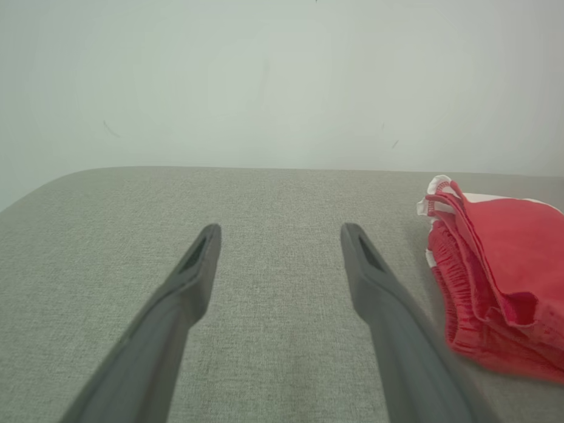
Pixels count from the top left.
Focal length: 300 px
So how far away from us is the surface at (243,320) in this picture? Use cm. 21.2 centimeters
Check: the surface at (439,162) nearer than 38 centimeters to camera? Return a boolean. False
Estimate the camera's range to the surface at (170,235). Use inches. 11.5 inches
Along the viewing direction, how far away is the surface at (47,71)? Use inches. 21.2 inches
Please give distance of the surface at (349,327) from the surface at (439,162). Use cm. 56.2 centimeters
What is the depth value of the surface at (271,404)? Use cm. 16.8 centimeters
